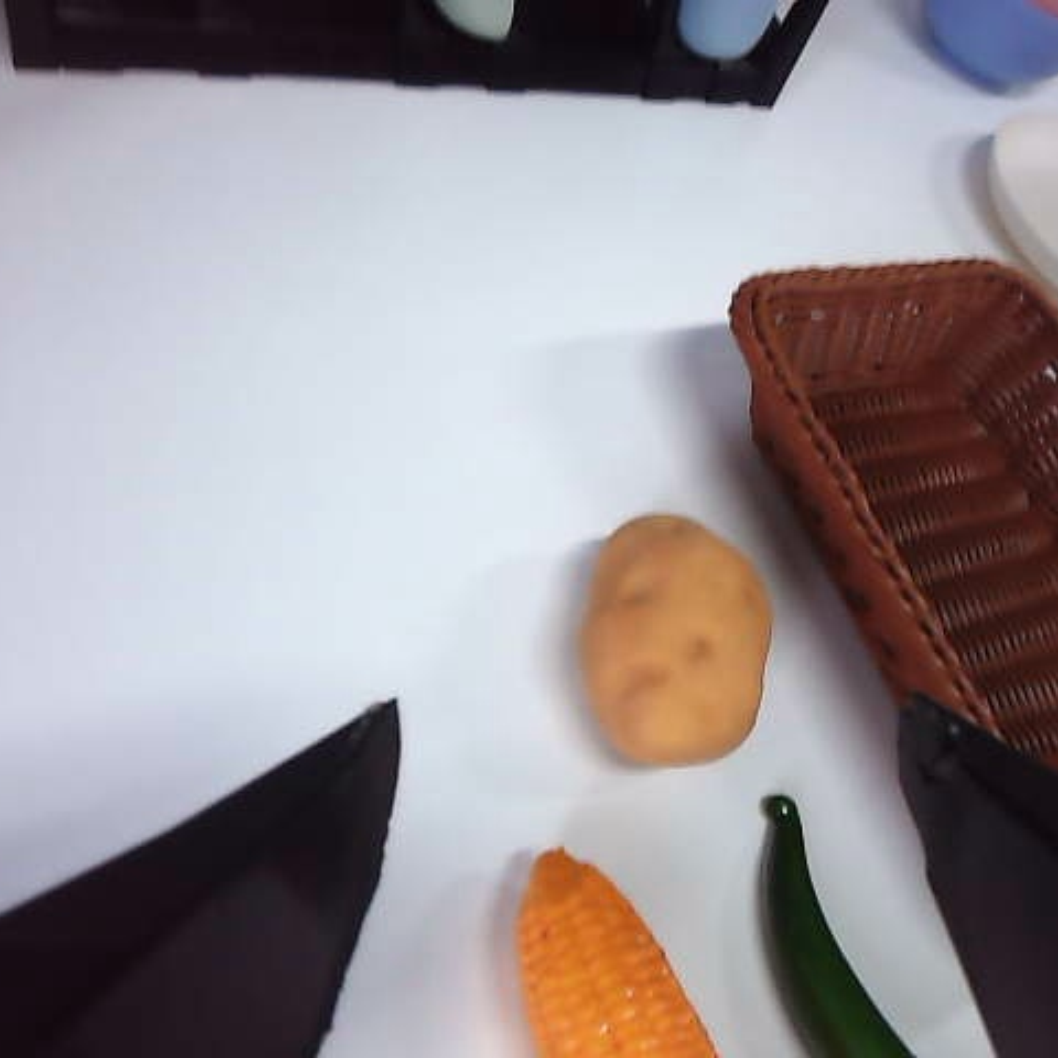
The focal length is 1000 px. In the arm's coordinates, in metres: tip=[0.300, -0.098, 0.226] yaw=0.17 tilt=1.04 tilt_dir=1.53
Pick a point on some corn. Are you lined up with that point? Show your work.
Corn: pixel (600, 984)
Going straight down, the gripper lands at: (407, 1039)
Error right in the image ≈ 0.043 m
Error up in the image ≈ 0.007 m
Image right, in the arm's axes = (cos(yaw), sin(yaw)) = (cos(0.17), sin(0.17)) = (0.986, 0.169)
Image up, in the arm's axes = (-sin(yaw), cos(yaw)) = (-0.169, 0.986)
Move = error right × image right + error up × image up = 0.043 × (0.986, 0.169) + 0.007 × (-0.169, 0.986) = (0.041, 0.014) m
New position = tip + move = (0.300, -0.098) + (0.041, 0.014) = (0.341, -0.084) m
Length of the move = √(0.041² + 0.014²) = 0.043 m
Lined up (within 0.02 m)? 0.043 ≥ 0.02, so no
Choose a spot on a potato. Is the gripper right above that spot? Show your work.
Potato: pixel (677, 642)
Going straight down, the gripper lands at: (407, 1039)
Error right in the image ≈ 0.058 m
Error up in the image ≈ 0.104 m
Image right, in the arm's axes = (cos(yaw), sin(yaw)) = (cos(0.17), sin(0.17)) = (0.986, 0.169)
Image up, in the arm's axes = (-sin(yaw), cos(yaw)) = (-0.169, 0.986)
Move = error right × image right + error up × image up = 0.058 × (0.986, 0.169) + 0.104 × (-0.169, 0.986) = (0.040, 0.112) m
New position = tip + move = (0.300, -0.098) + (0.040, 0.112) = (0.340, 0.014) m
Length of the move = √(0.040² + 0.112²) = 0.119 m
Lined up (within 0.02 m)? 0.119 ≥ 0.02, so no
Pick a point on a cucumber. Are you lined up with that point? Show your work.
Cucumber: pixel (821, 962)
Going straight down, the gripper lands at: (407, 1039)
Error right in the image ≈ 0.121 m
Error up in the image ≈ 0.024 m
Image right, in the arm's axes = (cos(yaw), sin(yaw)) = (cos(0.17), sin(0.17)) = (0.986, 0.169)
Image up, in the arm's axes = (-sin(yaw), cos(yaw)) = (-0.169, 0.986)
Move = error right × image right + error up × image up = 0.121 × (0.986, 0.169) + 0.024 × (-0.169, 0.986) = (0.115, 0.044) m
New position = tip + move = (0.300, -0.098) + (0.115, 0.044) = (0.415, -0.054) m
Length of the move = √(0.115² + 0.044²) = 0.123 m
Lined up (within 0.02 m)? 0.123 ≥ 0.02, so no
